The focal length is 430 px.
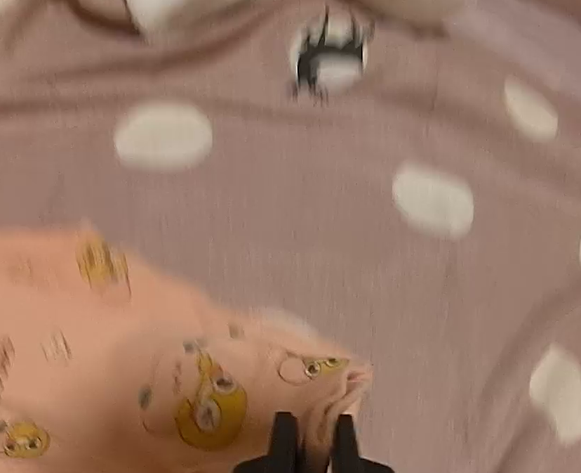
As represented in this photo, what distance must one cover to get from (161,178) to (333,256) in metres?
0.113

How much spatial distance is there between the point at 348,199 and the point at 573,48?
76.2 cm

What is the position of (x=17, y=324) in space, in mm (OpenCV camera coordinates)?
(-122, 33, 160)

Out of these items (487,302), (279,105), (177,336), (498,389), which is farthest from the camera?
(279,105)

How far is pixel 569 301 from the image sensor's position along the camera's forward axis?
0.903ft

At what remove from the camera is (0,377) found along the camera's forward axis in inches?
5.66

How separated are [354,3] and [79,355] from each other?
0.334 metres

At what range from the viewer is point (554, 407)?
214 millimetres

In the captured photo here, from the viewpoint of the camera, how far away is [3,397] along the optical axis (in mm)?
138

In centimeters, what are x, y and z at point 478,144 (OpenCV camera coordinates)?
(14.9, -8.0, 32.1)

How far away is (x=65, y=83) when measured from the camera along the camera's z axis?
261 mm

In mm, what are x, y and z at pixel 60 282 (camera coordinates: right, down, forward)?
(-107, 17, 180)

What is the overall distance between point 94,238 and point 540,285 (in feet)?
0.964

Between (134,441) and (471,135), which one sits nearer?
(134,441)

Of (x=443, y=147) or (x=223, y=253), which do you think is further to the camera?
(x=443, y=147)

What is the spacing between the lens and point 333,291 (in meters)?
0.233

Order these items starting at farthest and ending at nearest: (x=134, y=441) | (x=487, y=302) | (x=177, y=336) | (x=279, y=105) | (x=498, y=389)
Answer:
(x=279, y=105) > (x=487, y=302) > (x=498, y=389) > (x=177, y=336) > (x=134, y=441)

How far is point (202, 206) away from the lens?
0.247 m

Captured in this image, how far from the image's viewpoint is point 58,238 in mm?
197

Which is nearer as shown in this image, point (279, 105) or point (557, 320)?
point (557, 320)

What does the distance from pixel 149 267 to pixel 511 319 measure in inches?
8.72

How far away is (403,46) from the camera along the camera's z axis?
347 mm

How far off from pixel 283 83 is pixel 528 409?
0.928ft
